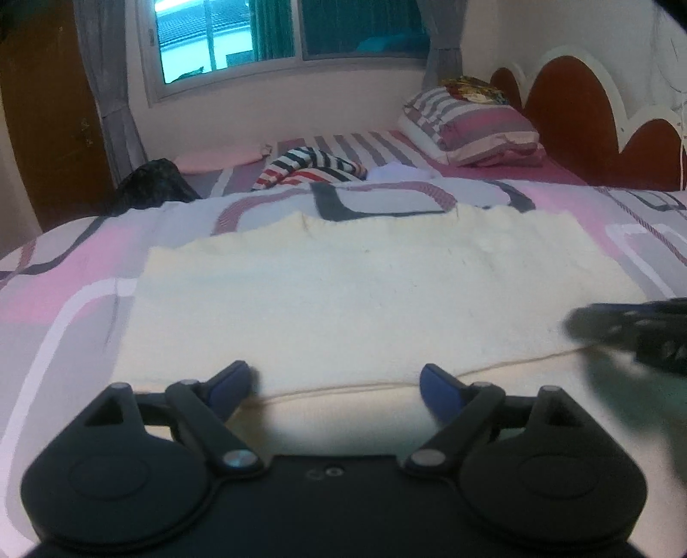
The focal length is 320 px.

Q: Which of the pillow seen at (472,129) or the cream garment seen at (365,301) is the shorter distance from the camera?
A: The cream garment.
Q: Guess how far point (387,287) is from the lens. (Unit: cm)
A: 21.0 cm.
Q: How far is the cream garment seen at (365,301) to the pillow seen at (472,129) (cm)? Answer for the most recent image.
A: 122.2 cm.
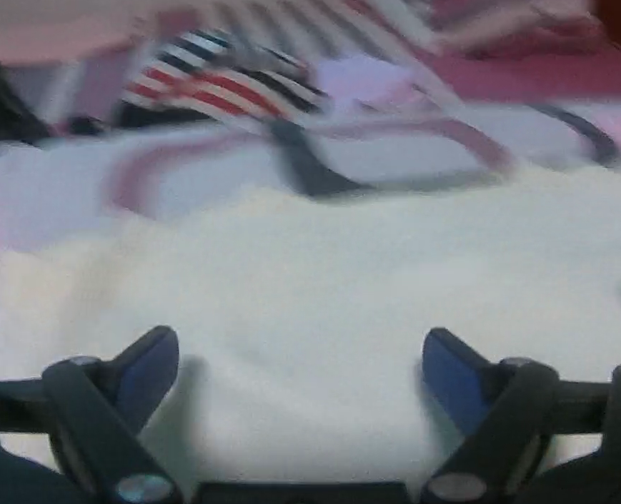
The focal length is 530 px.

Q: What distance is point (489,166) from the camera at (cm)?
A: 32.1 cm.
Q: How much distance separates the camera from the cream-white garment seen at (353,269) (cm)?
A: 24.7 cm.
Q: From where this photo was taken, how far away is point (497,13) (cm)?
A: 115.7 cm.
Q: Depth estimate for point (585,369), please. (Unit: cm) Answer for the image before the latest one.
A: 14.3 cm.
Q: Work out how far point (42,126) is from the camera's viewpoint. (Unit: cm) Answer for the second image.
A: 69.3 cm.
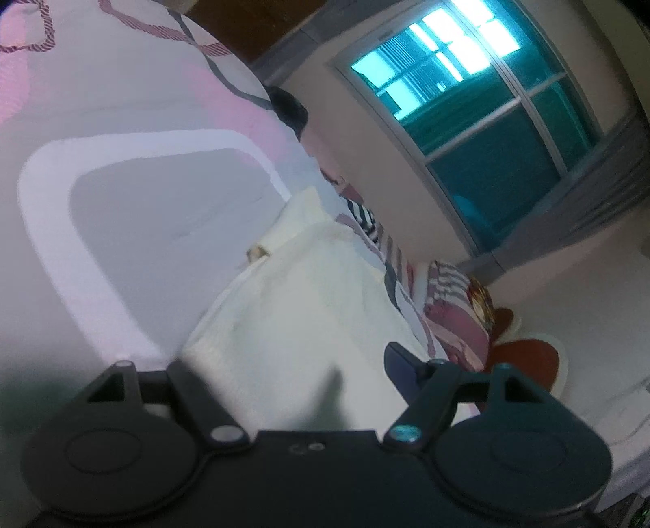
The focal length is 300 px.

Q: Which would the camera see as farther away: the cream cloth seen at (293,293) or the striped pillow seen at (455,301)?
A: The striped pillow.
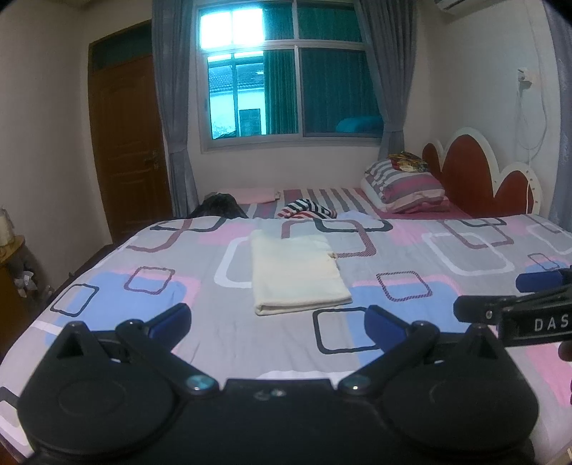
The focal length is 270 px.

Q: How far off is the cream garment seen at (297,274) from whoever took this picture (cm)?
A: 52.7 cm.
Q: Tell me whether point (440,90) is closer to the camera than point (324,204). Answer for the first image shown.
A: No.
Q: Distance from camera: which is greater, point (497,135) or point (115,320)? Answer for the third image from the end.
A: Point (497,135).
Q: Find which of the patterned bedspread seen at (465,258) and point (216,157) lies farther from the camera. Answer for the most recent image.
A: Point (216,157).
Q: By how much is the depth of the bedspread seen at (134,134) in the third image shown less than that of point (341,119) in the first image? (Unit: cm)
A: 145.5 cm.
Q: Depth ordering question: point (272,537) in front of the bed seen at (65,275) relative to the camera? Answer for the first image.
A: Yes.
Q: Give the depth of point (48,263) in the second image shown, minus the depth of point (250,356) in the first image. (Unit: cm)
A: 7.2 cm.
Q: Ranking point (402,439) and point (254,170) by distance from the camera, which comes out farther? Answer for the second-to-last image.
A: Point (254,170).
